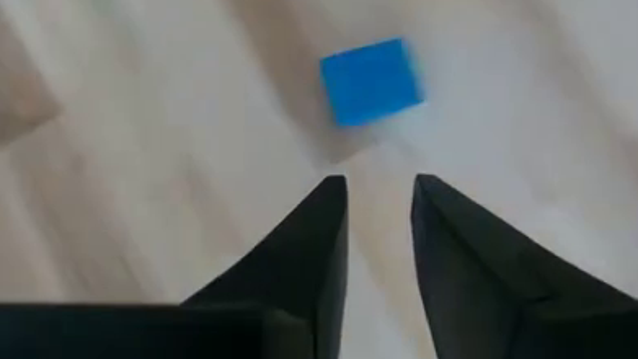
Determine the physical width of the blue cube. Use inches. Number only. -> 1.7
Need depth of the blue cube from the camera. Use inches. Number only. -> 9.4
